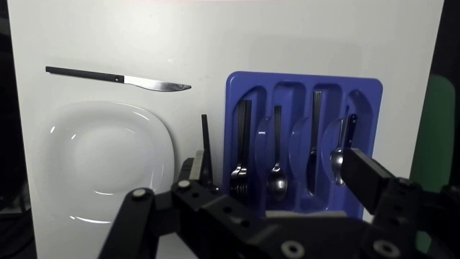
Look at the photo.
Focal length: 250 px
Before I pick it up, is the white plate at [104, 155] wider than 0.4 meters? no
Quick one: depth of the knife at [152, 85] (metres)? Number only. 0.411
